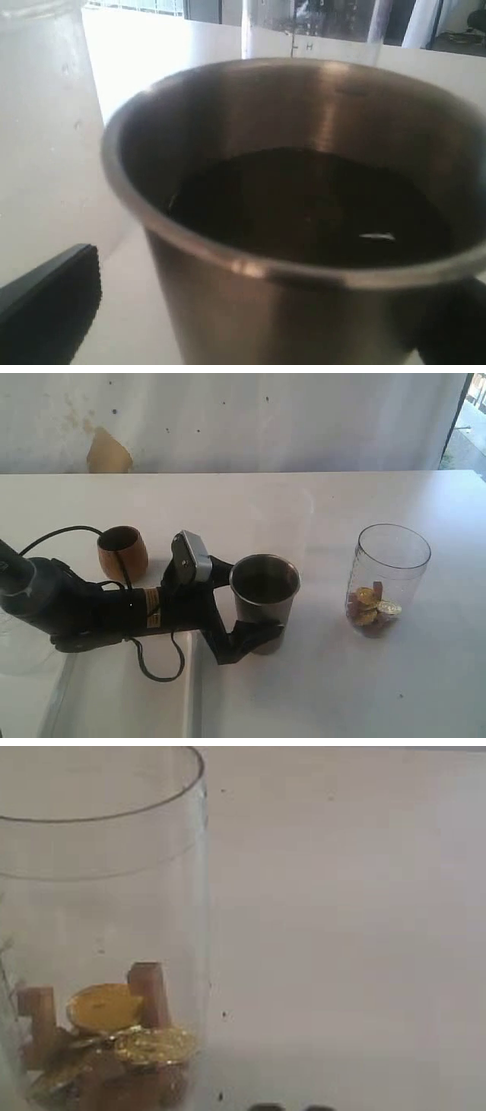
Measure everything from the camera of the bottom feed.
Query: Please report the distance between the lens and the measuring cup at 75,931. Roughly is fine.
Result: I'd estimate 26 cm.
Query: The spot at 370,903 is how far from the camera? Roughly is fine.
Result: Depth: 51 cm.
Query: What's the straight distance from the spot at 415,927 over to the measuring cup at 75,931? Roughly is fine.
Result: Best guess: 27 cm.
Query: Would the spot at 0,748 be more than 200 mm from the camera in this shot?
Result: Yes.
